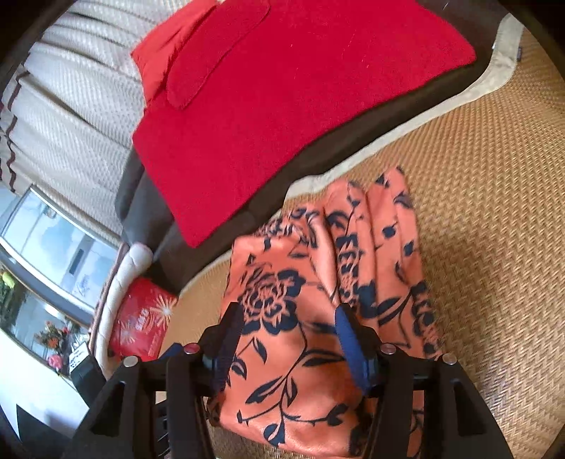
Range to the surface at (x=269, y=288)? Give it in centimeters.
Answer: 21.4 centimeters
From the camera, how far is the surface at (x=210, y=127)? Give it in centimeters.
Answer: 47.2 centimeters
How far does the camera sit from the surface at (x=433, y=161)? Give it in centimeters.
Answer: 21.2 centimeters
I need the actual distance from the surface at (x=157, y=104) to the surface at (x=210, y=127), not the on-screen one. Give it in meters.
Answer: 0.289 meters
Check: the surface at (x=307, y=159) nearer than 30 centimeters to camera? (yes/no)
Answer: no
